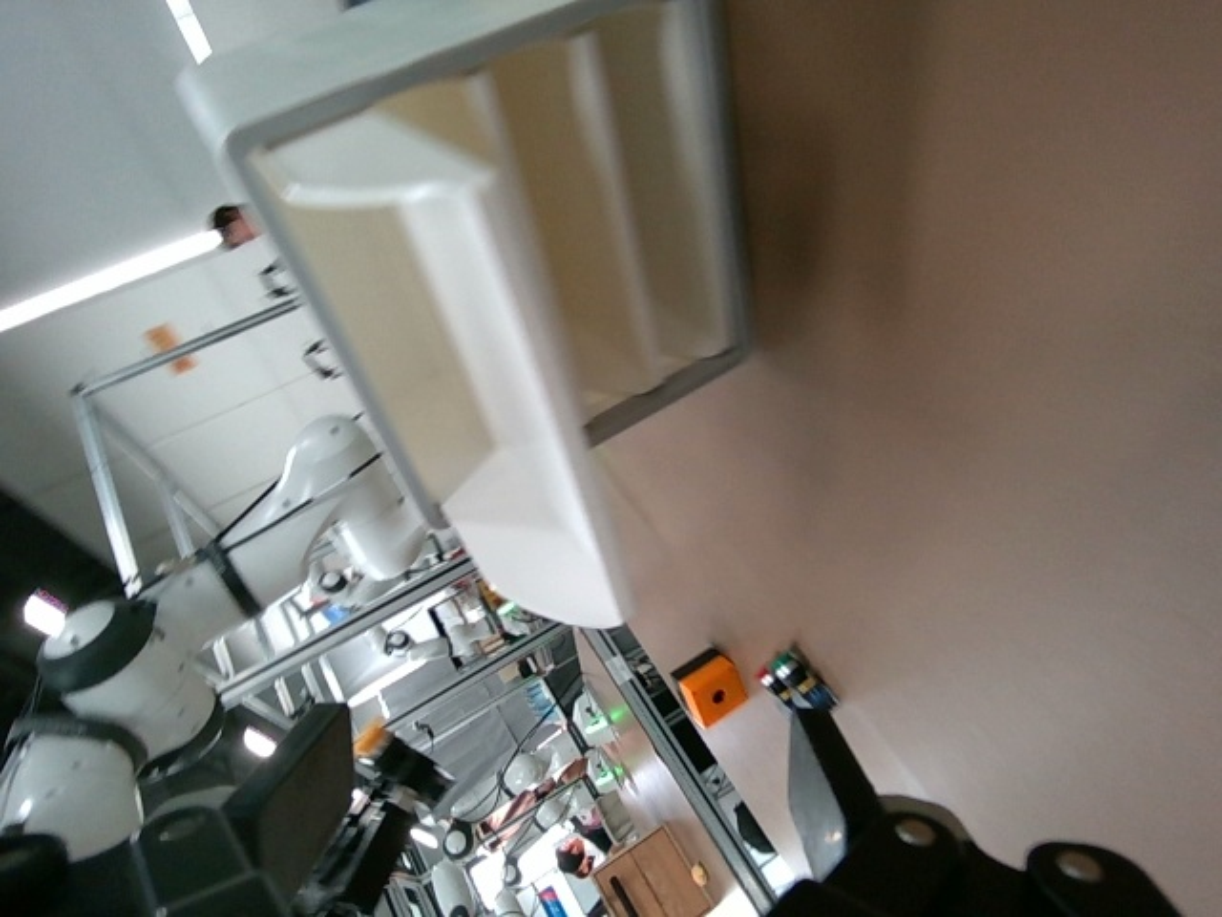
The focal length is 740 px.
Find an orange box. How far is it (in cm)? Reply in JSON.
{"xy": [711, 686], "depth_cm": 106.6}
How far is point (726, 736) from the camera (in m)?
1.297
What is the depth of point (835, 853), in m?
0.118
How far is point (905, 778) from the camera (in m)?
0.724
